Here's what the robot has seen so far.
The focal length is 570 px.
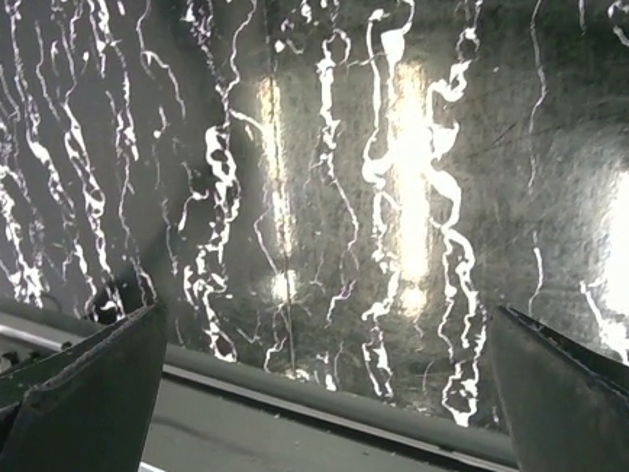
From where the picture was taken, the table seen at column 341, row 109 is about 362 mm away.
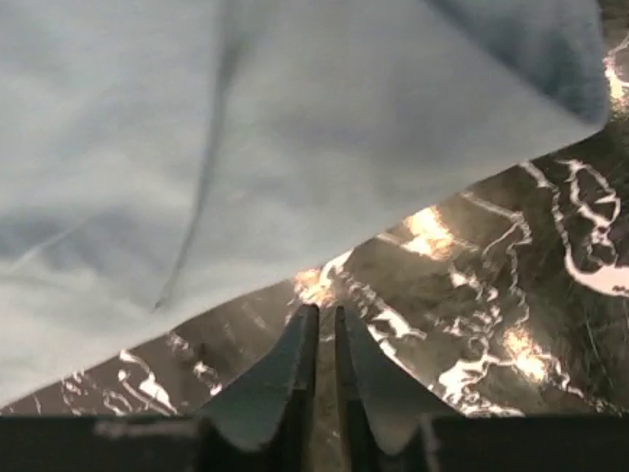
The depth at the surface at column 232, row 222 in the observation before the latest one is 440 mm.
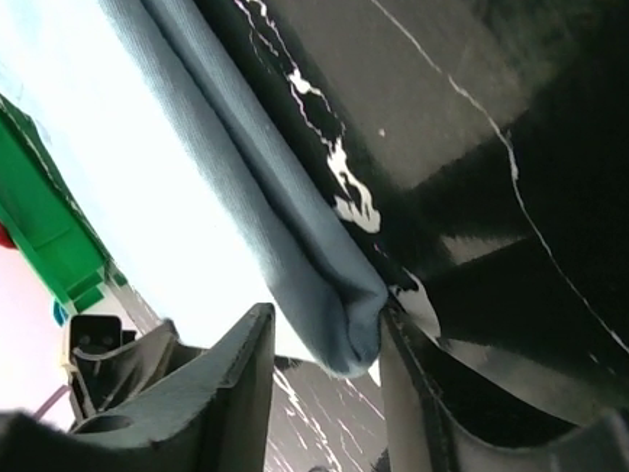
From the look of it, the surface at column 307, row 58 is 115 mm from the camera.
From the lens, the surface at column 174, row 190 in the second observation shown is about 217 mm away.
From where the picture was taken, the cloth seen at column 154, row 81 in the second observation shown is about 191 mm away.
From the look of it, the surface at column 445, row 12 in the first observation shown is 310 mm from the camera.
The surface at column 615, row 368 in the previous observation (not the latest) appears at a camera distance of 215 mm.
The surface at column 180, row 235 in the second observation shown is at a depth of 231 mm.
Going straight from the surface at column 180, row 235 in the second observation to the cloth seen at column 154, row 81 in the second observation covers 65 mm.
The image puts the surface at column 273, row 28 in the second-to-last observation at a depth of 169 mm.
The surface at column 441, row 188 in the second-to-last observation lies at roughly 186 mm from the camera.
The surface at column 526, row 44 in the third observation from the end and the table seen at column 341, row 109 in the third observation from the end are 118 mm apart.
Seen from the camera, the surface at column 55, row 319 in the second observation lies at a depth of 290 mm.
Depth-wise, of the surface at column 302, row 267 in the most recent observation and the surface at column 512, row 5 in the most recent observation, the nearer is the surface at column 512, row 5 in the most recent observation.
